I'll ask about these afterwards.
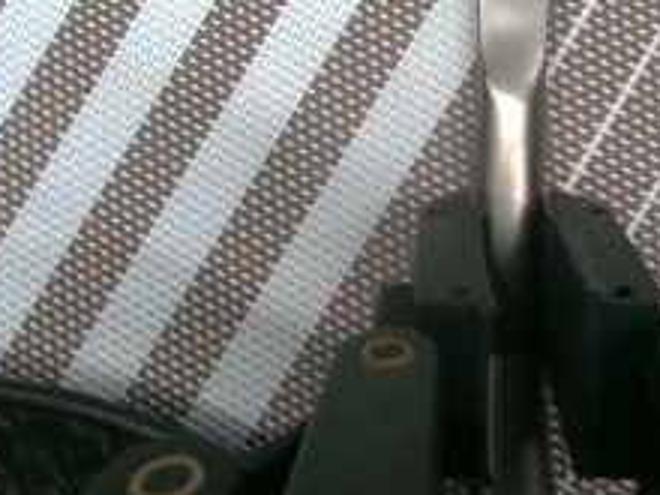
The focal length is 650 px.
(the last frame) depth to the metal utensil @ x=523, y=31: 8.8 centimeters
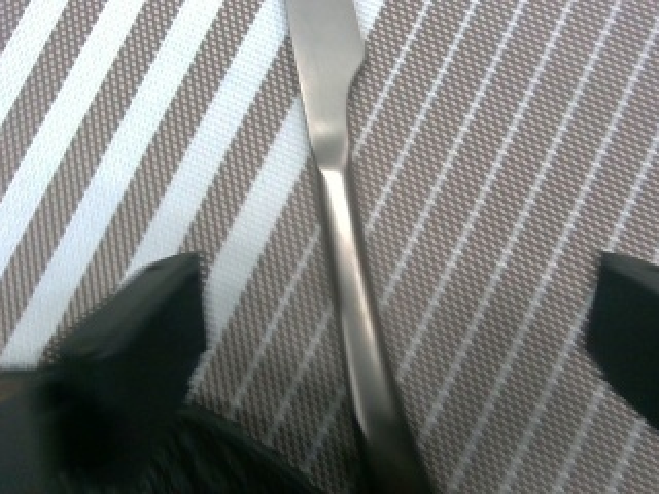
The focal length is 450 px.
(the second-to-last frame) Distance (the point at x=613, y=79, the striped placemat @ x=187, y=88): 7.4 centimeters
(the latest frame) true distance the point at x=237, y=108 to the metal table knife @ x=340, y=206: 4.3 centimeters
